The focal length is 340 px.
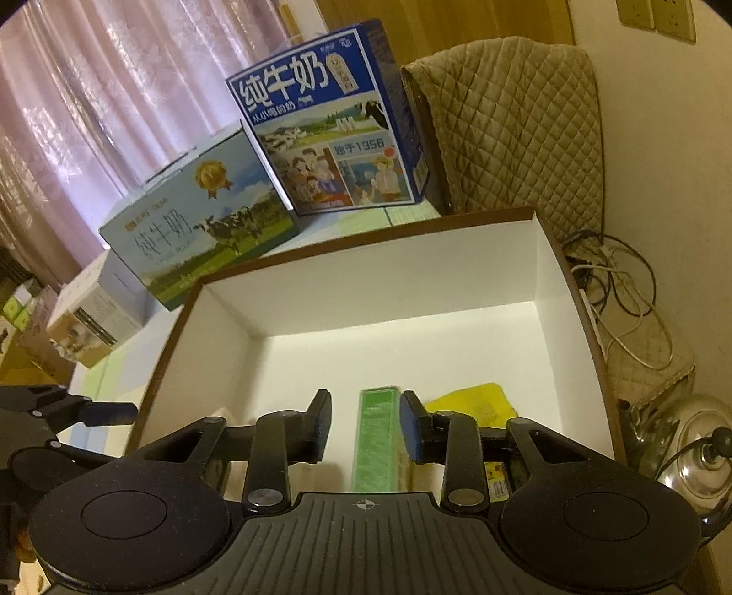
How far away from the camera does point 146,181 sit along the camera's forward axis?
0.444 meters

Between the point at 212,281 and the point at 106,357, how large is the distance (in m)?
0.410

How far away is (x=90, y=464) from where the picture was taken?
0.408 feet

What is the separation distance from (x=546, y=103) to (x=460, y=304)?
1.606 feet

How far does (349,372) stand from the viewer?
0.345 meters

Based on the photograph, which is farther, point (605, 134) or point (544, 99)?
point (605, 134)

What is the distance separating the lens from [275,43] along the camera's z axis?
92.5 centimetres

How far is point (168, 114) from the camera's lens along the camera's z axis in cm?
102.9

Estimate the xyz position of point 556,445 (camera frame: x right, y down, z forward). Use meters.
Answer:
(0.048, 0.032, 0.072)

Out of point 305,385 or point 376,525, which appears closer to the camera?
point 376,525

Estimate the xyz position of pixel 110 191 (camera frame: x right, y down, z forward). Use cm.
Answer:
(-112.3, -55.9, 113.7)

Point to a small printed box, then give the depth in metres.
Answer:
(87, 320), 0.476 metres

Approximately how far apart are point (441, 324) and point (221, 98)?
1290 millimetres

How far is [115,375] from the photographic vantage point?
49.0 centimetres

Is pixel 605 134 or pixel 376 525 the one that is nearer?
pixel 376 525

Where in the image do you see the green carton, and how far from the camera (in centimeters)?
(377, 439), 23.2 centimeters

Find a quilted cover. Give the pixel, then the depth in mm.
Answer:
[512, 128], 509 mm

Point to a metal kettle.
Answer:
[700, 452]

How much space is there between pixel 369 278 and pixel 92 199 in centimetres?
155.6

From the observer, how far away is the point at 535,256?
273 mm

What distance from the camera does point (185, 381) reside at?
0.987ft

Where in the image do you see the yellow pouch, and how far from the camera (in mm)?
(471, 404), 260 mm
